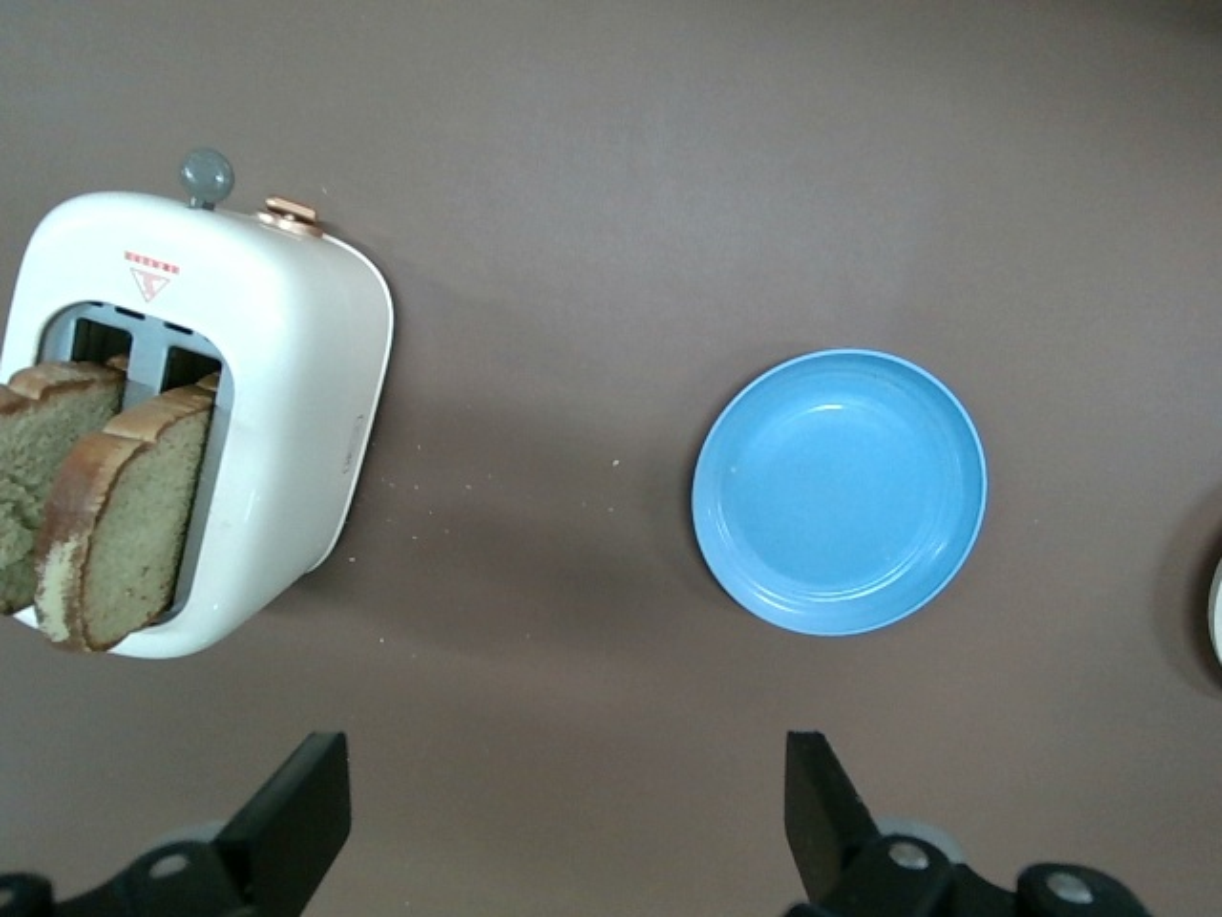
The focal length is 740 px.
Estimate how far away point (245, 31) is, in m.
0.46
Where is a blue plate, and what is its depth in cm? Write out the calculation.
Position in the image: (842, 486)
Edges: (694, 492), (986, 492)
Apparent size = 986 - 694 = 292 px
Real size ≈ 19.9 cm
Depth = focal length × real size / apparent size = 740 × 19.9 / 292 = 50.4 cm
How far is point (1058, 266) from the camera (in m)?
0.49
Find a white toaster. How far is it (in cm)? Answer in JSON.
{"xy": [197, 291], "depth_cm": 32.9}
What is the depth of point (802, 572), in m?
0.53
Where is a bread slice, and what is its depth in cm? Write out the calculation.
Position in the image: (111, 535)
Edges: (89, 650), (139, 403)
Apparent size = √((139 - 89)² + (650 - 403)²) = 252 px
Real size ≈ 10.5 cm
Depth = focal length × real size / apparent size = 740 × 10.5 / 252 = 30.8 cm
